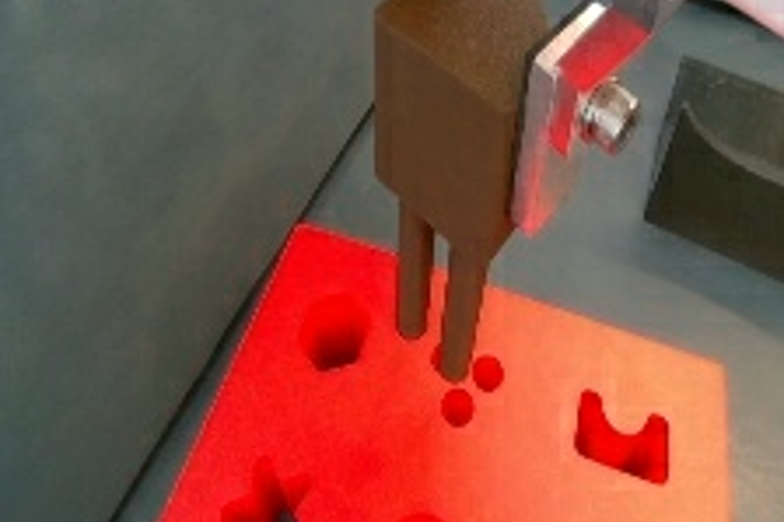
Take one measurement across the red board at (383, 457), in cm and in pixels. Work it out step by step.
Physical size: about 24.0 cm
Edge pixels: (190, 457), (726, 457)
Size in pixels = 726 - 190 = 536 px
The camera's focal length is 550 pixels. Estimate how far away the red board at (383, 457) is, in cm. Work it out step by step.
Depth = focal length * physical size / size in pixels = 550 * 24.0 / 536 = 24.6 cm
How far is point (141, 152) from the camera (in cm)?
29.8
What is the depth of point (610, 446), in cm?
26.1
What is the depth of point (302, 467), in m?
0.240
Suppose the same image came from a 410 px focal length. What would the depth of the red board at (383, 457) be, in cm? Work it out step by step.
Depth = focal length * physical size / size in pixels = 410 * 24.0 / 536 = 18.4 cm
